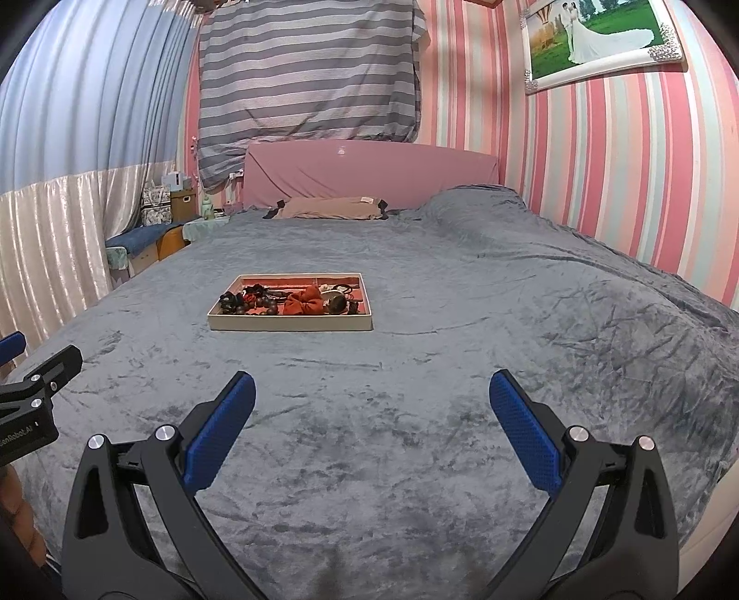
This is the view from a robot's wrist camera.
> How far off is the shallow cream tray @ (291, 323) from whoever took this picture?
Around 53.1 cm.
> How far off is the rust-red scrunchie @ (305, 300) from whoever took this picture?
Around 59.3 cm.
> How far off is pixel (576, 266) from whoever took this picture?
Around 62.9 cm.
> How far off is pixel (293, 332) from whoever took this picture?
Around 53.5 cm.
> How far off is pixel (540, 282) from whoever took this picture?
Around 66.4 cm.
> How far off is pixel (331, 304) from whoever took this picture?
Around 59.3 cm.
